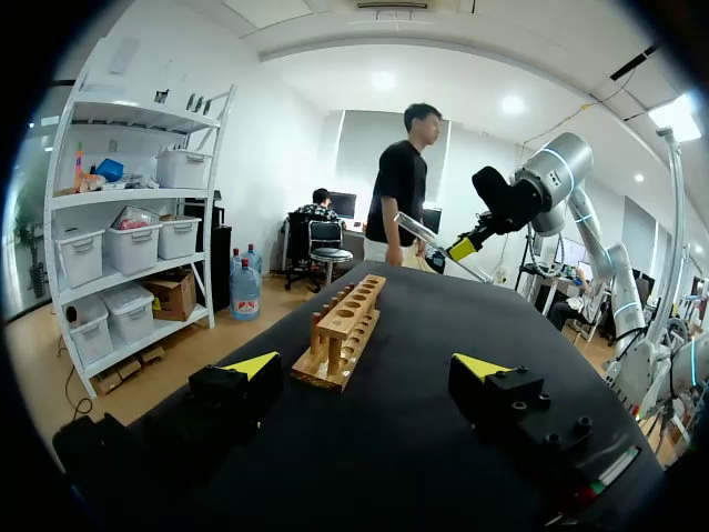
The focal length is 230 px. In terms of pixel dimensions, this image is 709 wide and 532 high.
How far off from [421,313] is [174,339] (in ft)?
5.344

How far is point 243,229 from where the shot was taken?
229.2 cm

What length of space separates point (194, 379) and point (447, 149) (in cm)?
320.8

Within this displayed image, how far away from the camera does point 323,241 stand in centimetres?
213.9

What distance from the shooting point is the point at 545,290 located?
206.1 centimetres

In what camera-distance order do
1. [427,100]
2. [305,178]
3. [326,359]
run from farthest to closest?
[305,178] → [427,100] → [326,359]

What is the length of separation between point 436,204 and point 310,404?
2.948m

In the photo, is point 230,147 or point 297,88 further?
point 297,88

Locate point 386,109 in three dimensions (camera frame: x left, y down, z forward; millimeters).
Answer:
(-402, -2084, 2587)

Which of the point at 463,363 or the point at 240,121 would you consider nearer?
the point at 463,363

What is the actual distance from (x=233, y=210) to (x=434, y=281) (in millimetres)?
2053

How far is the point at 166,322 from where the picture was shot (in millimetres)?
1130

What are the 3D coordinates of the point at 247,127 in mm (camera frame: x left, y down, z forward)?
(1077, -1385, 1864)

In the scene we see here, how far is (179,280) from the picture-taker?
1.210 metres

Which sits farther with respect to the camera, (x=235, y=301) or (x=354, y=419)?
(x=235, y=301)

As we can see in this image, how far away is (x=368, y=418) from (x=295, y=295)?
2313mm

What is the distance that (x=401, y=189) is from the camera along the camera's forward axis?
118.4 centimetres

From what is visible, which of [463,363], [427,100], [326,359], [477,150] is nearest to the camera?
[463,363]

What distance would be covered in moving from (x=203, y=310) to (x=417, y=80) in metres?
2.788

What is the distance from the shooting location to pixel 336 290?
59.7 cm

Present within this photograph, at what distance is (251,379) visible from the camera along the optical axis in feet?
0.257

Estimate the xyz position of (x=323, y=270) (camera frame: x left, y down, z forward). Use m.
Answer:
(0.389, 0.055, 2.914)

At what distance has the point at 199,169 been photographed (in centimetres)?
111.7
